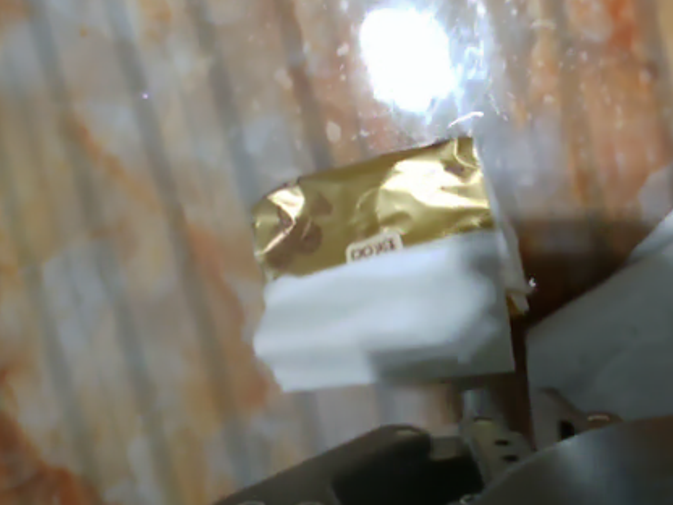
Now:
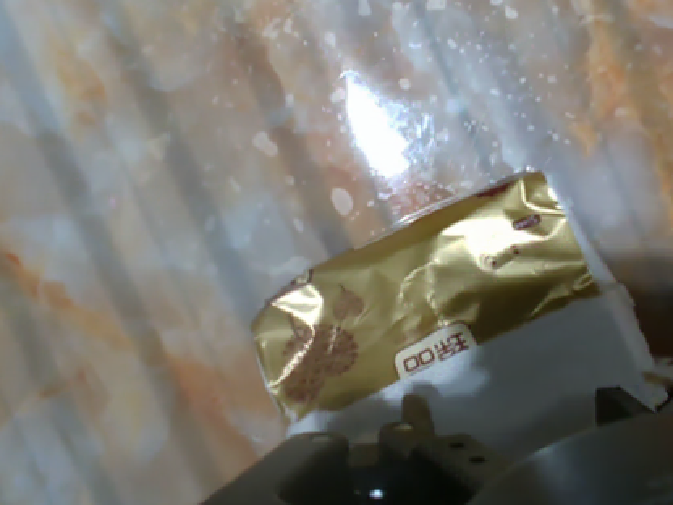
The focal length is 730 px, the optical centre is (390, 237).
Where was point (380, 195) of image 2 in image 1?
[362, 132]
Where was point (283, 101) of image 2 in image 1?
[302, 47]
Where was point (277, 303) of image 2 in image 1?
[271, 197]
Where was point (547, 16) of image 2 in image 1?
[508, 19]
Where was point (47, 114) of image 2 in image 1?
[124, 26]
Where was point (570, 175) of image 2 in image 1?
[502, 142]
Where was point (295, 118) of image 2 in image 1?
[308, 63]
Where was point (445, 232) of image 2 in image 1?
[395, 166]
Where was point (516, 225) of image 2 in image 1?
[446, 171]
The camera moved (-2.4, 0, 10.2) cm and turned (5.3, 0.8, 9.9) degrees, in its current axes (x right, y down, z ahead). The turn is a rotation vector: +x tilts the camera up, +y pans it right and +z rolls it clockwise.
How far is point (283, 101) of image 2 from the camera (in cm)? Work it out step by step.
In image 1: (302, 47)
Lens distortion: small
Corrected for the turn = (302, 47) rotated by (-5.3, -0.8, -9.9) degrees = (268, 135)
Parallax in y = 135 - 101 = 34 px
Pixels from centre = 135 - 237 = -102 px
Depth = (focal length * move down - pixels from centre * move ahead) / parallax = (730 * 0 - (-102) * 10.2) / 34 = (0 - (-1040.4)) / 34 = 1040.4 / 34 = 30.6 cm
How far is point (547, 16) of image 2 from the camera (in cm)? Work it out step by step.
In image 1: (508, 19)
Lens distortion: small
Corrected for the turn = (508, 19) rotated by (-5.3, -0.8, -9.9) degrees = (462, 75)
Parallax in x = 462 - 547 = -85 px
Pixels from centre = 462 - 390 = 72 px
Depth = (focal length * move right - pixels from centre * move ahead) / parallax = (730 * (-2.4) - 72 * 10.2) / (-85) = (-1752 - 734.4) / (-85) = -2486.4 / (-85) = 29.3 cm
